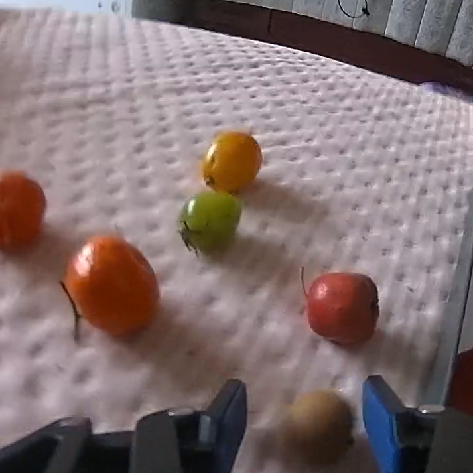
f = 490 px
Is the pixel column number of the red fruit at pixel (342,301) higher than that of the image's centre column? yes
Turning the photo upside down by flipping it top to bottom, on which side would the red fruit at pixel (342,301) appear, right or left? right
